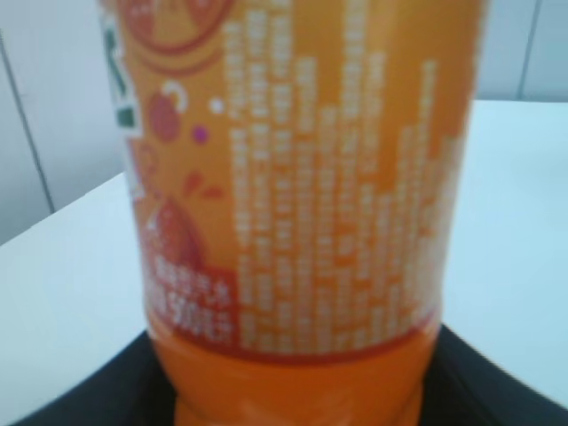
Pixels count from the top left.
[request] is the point at (507, 94) behind the point at (537, 238) depth-wise
Answer yes or no.
[reply] yes
[request] What distance is there between the point at (31, 114) and the point at (1, 193)? A rough figure will do. Tell me briefly.
[reply] It's about 3in.
[request] Could you estimate how much farther the point at (13, 106) is from the camera than the point at (22, 302)? A rough figure will do. Tell me briefly.
[reply] The point at (13, 106) is farther by 6in.
[request] Need depth of the point at (532, 304) from the camera. A rough figure will do. Tell me briefly.
[reply] It's about 8in away.
